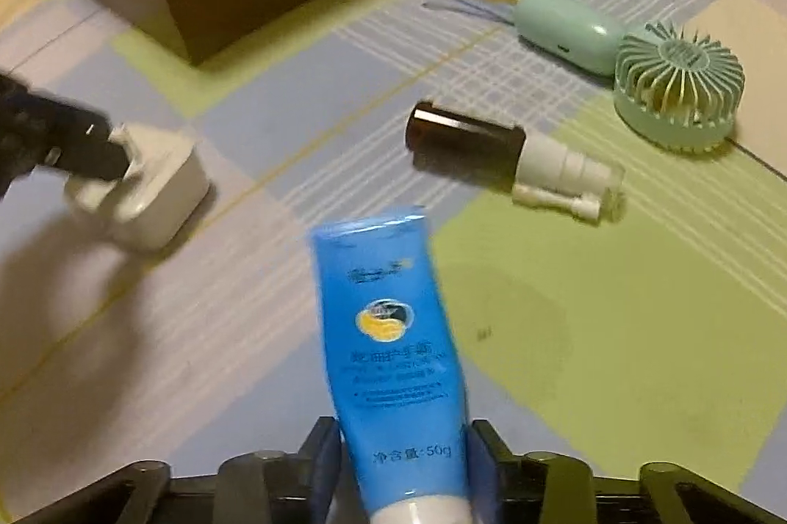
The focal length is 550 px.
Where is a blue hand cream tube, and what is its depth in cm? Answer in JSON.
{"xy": [394, 374], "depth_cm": 14.8}
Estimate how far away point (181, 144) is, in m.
0.215
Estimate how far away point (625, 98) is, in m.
0.230
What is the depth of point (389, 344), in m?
0.155
